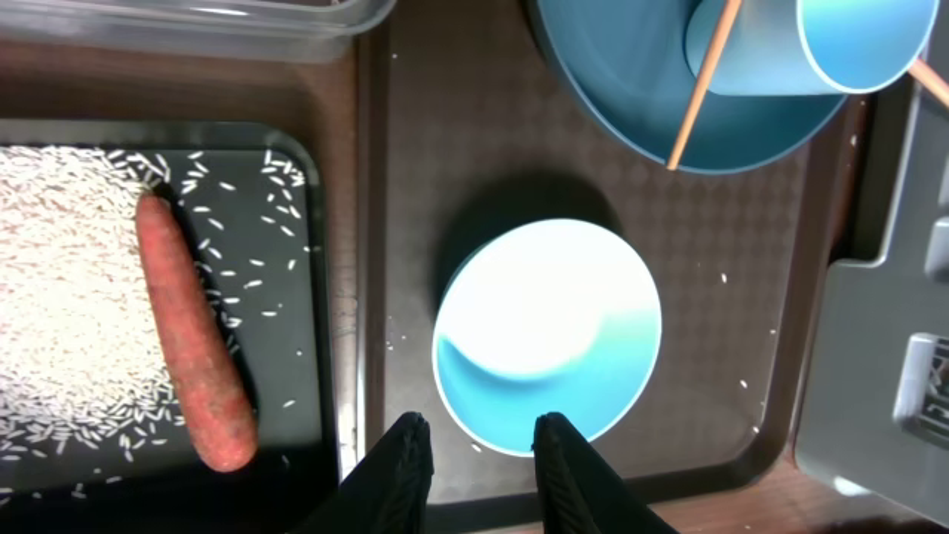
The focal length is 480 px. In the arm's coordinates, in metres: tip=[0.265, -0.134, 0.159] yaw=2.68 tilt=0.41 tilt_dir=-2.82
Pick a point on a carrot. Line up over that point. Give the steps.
Carrot: pixel (215, 407)
Where the gripper would land: (384, 279)
Gap right in the picture ≈ -0.079 m
Gap up in the picture ≈ -0.050 m
Picture right, in the arm's axes = (cos(yaw), sin(yaw)) = (cos(2.68), sin(2.68)) = (-0.895, 0.445)
Picture up, in the arm's axes = (-sin(yaw), cos(yaw)) = (-0.445, -0.895)
Move = gap right × picture right + gap up × picture up = -0.079 × (-0.895, 0.445) + (-0.050) × (-0.445, -0.895) = (0.093, 0.010) m
New position = tip + move = (0.265, -0.134) + (0.093, 0.010) = (0.358, -0.124) m
Distance to move = √(0.093² + 0.010²) = 0.094 m
Lined up already (within 0.02 m)? 0.094 ≥ 0.02, so no
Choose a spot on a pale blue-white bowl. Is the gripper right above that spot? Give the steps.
Pale blue-white bowl: pixel (549, 324)
Where the gripper would land: (384, 279)
Gap right in the picture ≈ 0.092 m
Gap up in the picture ≈ -0.030 m
Picture right, in the arm's axes = (cos(yaw), sin(yaw)) = (cos(2.68), sin(2.68)) = (-0.895, 0.445)
Picture up, in the arm's axes = (-sin(yaw), cos(yaw)) = (-0.445, -0.895)
Move = gap right × picture right + gap up × picture up = 0.092 × (-0.895, 0.445) + (-0.030) × (-0.445, -0.895) = (-0.069, 0.068) m
New position = tip + move = (0.265, -0.134) + (-0.069, 0.068) = (0.196, -0.066) m
Distance to move = √((-0.069)² + 0.068²) = 0.097 m
Lined up (within 0.02 m)? 0.097 ≥ 0.02, so no
